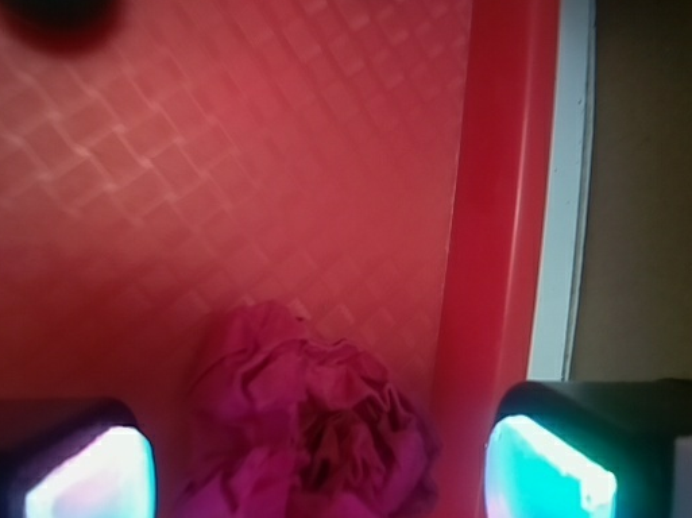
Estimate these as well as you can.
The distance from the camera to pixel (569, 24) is 0.155 m.
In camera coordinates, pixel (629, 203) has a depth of 0.152 m.
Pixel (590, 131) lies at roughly 0.162 m from the camera.
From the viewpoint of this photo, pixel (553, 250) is 0.152 m away.
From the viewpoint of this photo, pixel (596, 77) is 0.163 m away.
